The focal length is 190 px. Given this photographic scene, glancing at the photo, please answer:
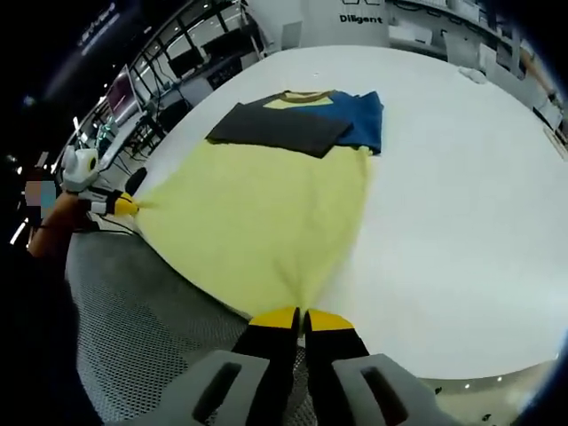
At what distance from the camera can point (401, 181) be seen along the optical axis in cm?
20.0

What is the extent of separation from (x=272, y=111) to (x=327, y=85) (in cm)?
16.4

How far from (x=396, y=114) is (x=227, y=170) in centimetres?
31.6

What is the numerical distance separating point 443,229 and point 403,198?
0.199 feet

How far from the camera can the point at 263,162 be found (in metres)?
0.27

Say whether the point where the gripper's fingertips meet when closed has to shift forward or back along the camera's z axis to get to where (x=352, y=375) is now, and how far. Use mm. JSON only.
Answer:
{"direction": "back", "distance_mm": 81}

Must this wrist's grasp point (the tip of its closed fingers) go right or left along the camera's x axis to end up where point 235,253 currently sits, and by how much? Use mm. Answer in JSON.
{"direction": "left", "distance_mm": 77}

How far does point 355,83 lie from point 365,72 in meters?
0.11

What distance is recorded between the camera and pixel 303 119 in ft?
0.97

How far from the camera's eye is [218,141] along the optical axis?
0.34m

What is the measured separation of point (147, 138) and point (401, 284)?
4.44 meters

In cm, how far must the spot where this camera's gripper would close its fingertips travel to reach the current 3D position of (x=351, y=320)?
5.8

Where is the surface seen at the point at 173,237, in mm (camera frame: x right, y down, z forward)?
(-180, 22, 236)

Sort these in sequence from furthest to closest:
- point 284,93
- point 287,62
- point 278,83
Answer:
point 287,62
point 278,83
point 284,93

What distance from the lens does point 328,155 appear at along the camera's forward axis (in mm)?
245

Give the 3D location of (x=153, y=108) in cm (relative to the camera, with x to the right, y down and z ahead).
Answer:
(-343.7, -278.2, 295.2)

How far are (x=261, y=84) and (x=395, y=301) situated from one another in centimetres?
64.0

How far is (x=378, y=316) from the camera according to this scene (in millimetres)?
144

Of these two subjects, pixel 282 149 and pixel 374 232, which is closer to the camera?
pixel 374 232

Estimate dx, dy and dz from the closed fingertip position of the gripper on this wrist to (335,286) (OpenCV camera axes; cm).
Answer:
(2.8, 0.5, 4.1)

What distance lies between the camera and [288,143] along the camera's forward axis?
10.82 inches

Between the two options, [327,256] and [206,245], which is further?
[206,245]

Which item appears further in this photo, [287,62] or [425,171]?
[287,62]

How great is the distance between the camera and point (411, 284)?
0.486ft

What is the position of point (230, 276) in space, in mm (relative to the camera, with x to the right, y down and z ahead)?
(-68, 57, 184)

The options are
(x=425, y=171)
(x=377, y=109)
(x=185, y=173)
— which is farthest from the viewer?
(x=185, y=173)

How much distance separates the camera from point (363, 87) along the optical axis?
33.0cm
